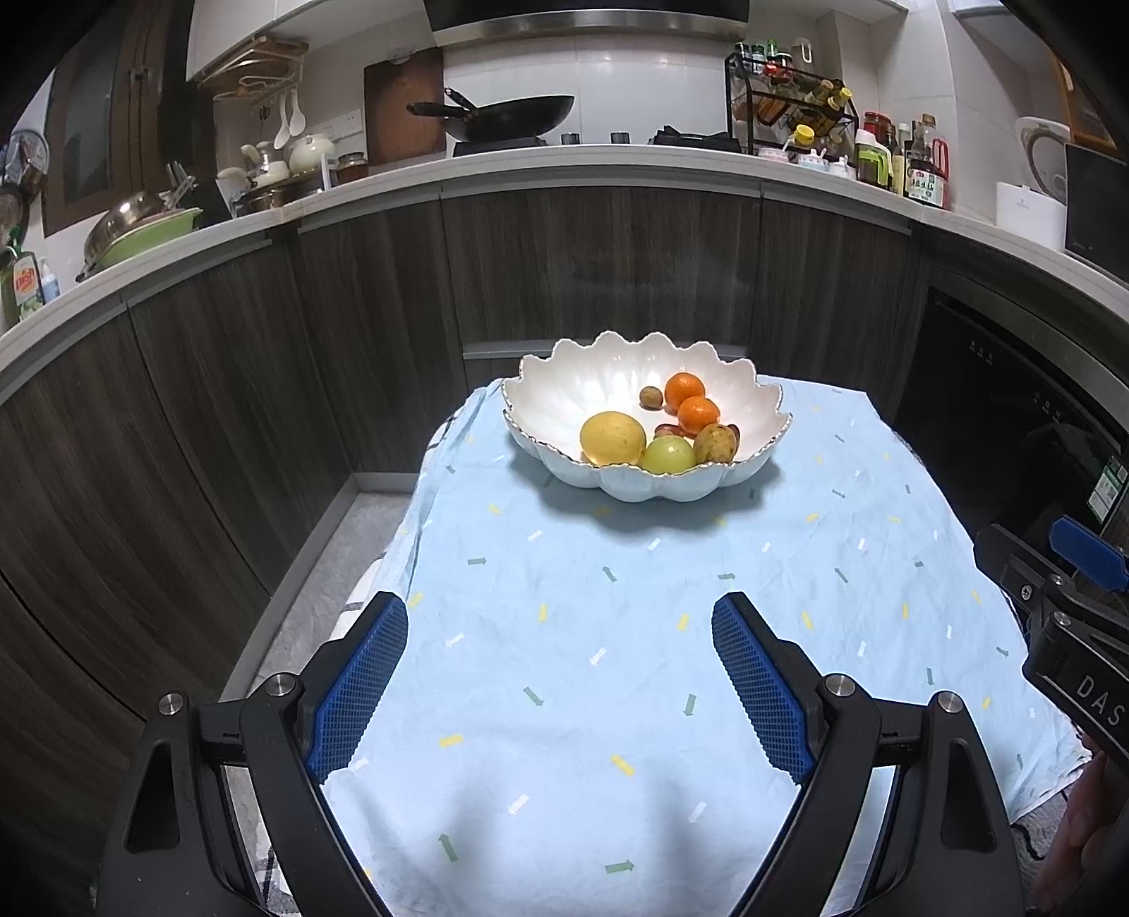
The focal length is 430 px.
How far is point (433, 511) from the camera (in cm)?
37.0
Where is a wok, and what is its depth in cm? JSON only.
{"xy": [507, 116], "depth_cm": 68.6}
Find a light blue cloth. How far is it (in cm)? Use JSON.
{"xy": [635, 671], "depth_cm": 25.0}
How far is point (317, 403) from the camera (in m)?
0.912
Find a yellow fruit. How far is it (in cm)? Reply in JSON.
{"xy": [612, 438], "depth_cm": 36.7}
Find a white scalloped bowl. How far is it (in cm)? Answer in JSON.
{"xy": [564, 395], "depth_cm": 48.6}
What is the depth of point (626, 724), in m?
0.220
